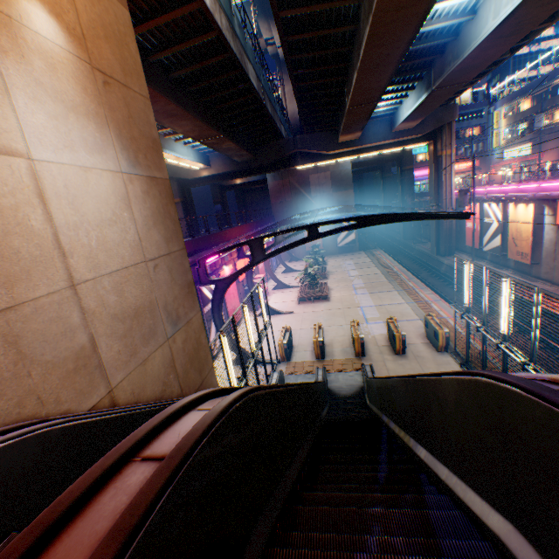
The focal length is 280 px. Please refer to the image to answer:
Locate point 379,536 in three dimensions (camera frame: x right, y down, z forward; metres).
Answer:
(0.70, 1.80, 1.95)

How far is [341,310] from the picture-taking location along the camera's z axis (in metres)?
21.0

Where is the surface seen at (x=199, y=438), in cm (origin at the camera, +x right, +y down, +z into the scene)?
(-37, 74, 130)

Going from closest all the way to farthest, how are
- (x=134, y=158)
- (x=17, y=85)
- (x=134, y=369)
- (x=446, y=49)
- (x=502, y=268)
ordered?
(x=17, y=85), (x=134, y=369), (x=134, y=158), (x=446, y=49), (x=502, y=268)

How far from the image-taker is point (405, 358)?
13805mm

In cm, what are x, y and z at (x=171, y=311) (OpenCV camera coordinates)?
(-213, 63, 551)

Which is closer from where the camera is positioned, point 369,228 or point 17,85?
point 17,85

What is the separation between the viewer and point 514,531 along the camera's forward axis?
1.59m

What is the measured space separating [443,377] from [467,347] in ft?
39.5

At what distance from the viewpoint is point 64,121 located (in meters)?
3.61

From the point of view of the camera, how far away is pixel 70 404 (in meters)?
3.26

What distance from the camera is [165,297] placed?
5359 mm

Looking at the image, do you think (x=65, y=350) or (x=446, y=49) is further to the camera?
(x=446, y=49)

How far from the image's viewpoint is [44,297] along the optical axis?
3107mm

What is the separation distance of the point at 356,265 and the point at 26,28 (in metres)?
33.3

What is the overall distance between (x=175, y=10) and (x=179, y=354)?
1206 cm

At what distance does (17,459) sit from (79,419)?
1.85 feet

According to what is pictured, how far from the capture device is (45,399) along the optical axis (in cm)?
300

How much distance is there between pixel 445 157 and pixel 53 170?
1355 inches

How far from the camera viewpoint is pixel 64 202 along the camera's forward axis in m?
3.48

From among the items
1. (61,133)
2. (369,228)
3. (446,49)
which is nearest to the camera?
(61,133)

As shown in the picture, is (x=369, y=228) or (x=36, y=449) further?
(x=369, y=228)

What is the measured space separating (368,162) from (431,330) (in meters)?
36.6
